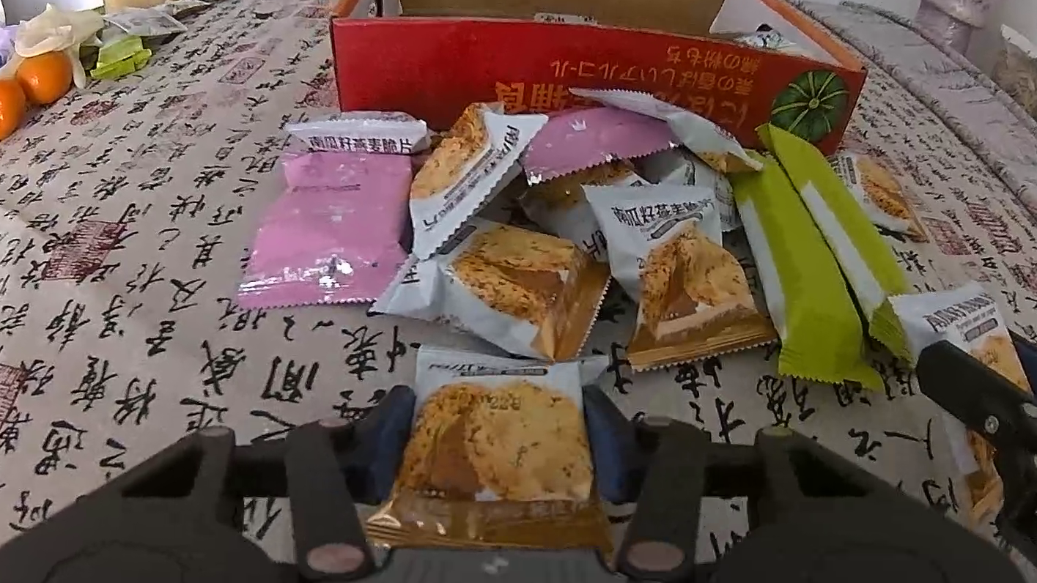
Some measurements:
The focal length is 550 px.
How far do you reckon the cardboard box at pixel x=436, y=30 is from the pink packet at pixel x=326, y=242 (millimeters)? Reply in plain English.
The direct distance between the cardboard box at pixel x=436, y=30 and the pink packet at pixel x=326, y=242 works out to 129 millimeters.
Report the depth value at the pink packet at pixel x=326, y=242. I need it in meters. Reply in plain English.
The camera is separated from the pink packet at pixel x=326, y=242 by 0.206 meters.
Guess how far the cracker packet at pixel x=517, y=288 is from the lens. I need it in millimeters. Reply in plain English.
Seen from the camera, the cracker packet at pixel x=517, y=288 lies at a depth of 173 millimeters.
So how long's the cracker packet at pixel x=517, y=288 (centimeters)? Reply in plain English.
The longest side of the cracker packet at pixel x=517, y=288 is approximately 6.6 centimeters.
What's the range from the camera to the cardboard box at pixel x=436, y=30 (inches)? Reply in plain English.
In this image, the depth of the cardboard box at pixel x=436, y=30 is roughly 10.3 inches.
